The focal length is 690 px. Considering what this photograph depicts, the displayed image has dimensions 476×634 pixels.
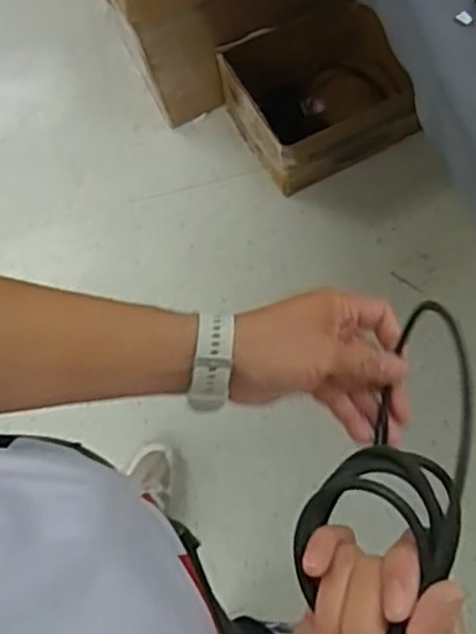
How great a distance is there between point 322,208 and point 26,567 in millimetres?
1270

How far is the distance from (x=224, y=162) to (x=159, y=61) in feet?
0.943

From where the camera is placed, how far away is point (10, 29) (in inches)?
68.46

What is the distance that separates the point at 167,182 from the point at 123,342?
46.55 inches

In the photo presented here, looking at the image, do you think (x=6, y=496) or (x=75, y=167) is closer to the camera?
(x=6, y=496)

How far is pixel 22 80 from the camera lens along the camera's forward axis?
5.449 ft

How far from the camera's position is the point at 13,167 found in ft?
5.296

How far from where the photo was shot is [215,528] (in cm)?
138.8

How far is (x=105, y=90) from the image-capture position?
5.289ft

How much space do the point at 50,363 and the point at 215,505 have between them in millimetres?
998

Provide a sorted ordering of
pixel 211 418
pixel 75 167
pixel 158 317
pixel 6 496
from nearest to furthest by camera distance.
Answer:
pixel 6 496
pixel 158 317
pixel 211 418
pixel 75 167

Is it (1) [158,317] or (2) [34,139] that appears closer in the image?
(1) [158,317]

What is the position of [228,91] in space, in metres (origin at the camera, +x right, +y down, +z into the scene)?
(-0.026, -0.513, 1.513)

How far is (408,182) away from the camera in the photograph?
4.849 feet

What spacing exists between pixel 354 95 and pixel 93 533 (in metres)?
1.376

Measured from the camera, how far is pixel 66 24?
168.8 centimetres

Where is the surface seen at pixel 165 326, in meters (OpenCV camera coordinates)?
(-0.044, 0.002, 0.453)

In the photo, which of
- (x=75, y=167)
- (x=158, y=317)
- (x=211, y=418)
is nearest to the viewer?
(x=158, y=317)

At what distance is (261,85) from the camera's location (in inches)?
59.10

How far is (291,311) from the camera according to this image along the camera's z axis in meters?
0.465

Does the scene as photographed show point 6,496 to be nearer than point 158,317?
Yes

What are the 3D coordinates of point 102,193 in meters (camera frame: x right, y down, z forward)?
(-0.306, -0.289, 1.594)

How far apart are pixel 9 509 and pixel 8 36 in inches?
64.79
